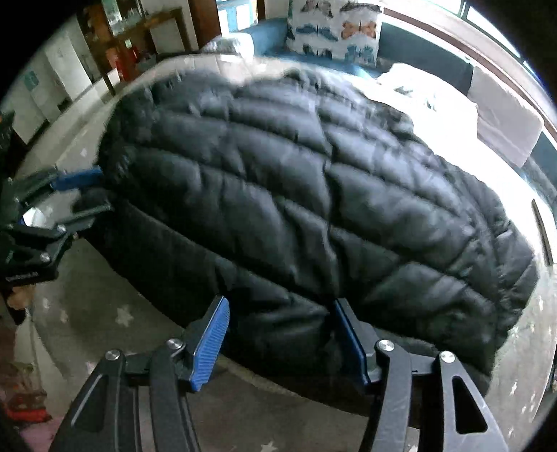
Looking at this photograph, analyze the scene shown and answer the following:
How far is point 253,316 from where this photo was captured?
0.362ft

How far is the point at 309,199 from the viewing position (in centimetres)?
12.0

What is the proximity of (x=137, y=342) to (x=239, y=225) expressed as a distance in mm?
158

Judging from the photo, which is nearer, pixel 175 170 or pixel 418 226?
pixel 418 226

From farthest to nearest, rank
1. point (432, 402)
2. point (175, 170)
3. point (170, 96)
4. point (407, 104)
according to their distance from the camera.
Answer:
point (407, 104), point (170, 96), point (175, 170), point (432, 402)

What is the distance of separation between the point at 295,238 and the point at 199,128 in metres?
0.109

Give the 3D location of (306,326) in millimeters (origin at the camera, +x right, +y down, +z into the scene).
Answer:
(14, 51, 104)

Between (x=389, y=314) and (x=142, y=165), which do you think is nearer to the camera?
(x=389, y=314)

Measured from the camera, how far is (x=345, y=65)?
99.6 cm

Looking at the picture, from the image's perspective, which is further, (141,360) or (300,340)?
(300,340)

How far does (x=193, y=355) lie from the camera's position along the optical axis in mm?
65

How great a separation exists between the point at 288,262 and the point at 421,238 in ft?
0.252

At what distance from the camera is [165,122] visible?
6.01 inches

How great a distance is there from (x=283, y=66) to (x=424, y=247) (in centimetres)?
40.6

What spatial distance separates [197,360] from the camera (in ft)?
0.206

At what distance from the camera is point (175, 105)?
16.7cm

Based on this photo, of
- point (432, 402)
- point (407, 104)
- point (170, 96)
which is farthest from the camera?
point (407, 104)

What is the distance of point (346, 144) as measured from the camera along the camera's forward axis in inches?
5.25

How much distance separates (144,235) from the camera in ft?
0.425

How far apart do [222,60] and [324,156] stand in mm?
436

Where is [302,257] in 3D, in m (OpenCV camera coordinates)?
(0.012, 0.016, 0.112)

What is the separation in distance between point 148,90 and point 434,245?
11.74 inches

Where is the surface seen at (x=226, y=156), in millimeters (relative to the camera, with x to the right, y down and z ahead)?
(-33, -44, 133)
